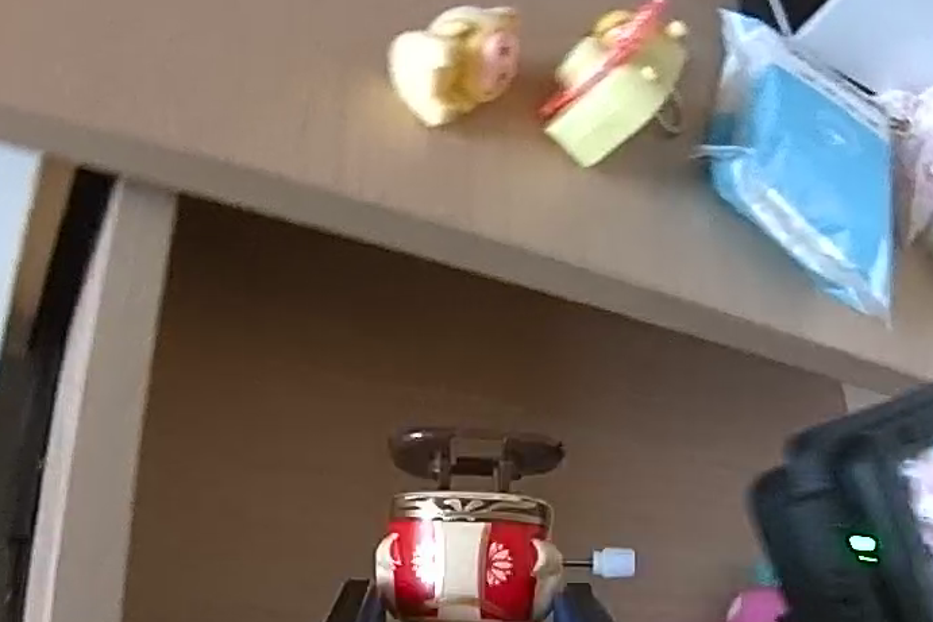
Is the small figurine located at column 462, row 62 small enough across to fit a 6 cm opening?
[1] Yes [2] No
[1] Yes
I'd like the distance from the camera to the small figurine located at column 462, row 62.
[1] 88.5 cm [2] 27.8 cm [3] 49.6 cm
[2] 27.8 cm
